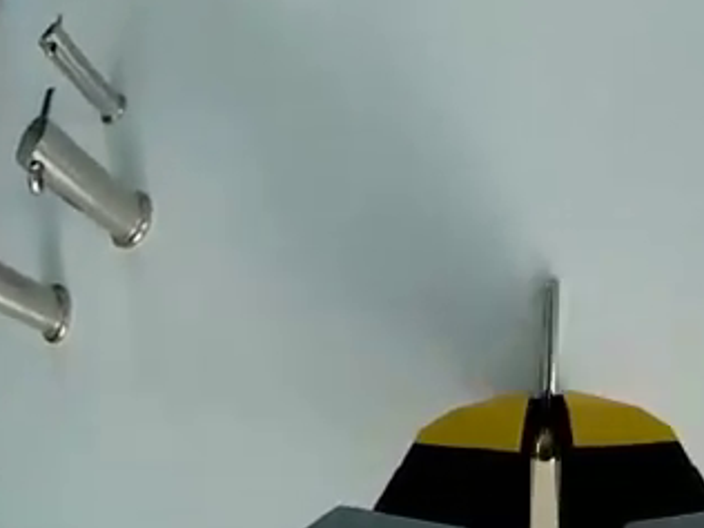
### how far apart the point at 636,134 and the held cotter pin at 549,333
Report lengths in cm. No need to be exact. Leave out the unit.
8

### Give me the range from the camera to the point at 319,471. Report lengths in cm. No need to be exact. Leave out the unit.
14

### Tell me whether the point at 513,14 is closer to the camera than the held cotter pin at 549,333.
No.

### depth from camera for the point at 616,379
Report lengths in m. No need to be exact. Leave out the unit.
0.12

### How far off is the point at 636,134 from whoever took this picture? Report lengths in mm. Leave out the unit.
135

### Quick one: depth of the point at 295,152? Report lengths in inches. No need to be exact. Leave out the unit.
7

